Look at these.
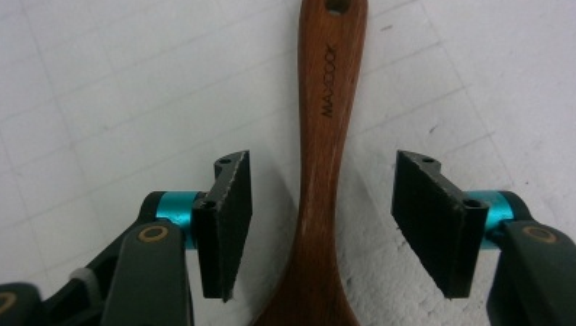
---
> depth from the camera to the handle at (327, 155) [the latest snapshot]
10.6 centimeters.
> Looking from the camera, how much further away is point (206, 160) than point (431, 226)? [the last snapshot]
4.1 centimeters.
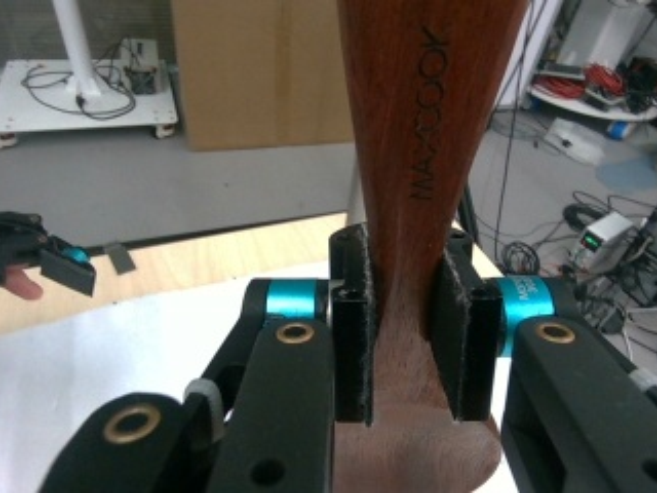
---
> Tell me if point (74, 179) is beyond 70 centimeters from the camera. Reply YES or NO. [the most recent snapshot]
YES.
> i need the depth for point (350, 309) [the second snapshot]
7.7 centimeters.
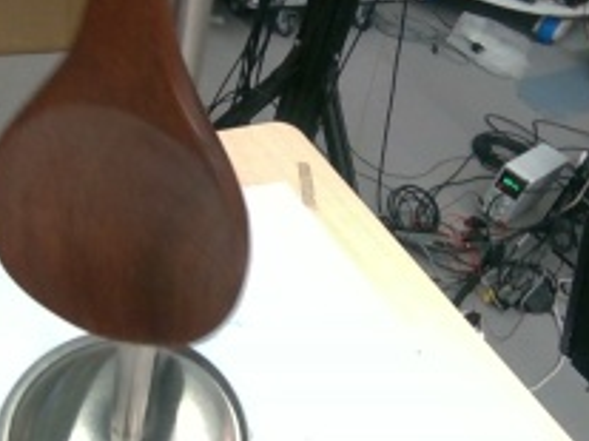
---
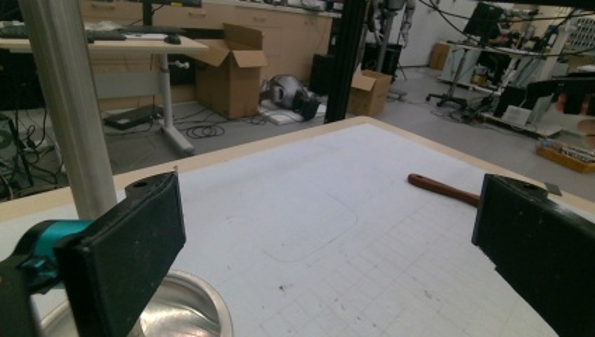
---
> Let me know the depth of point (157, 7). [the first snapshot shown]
12.2 centimeters.
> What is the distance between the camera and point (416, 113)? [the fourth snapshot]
334.1 centimeters.
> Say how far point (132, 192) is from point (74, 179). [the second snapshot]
21.7 centimeters.
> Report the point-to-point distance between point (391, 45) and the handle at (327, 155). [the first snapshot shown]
5.1 centimeters.
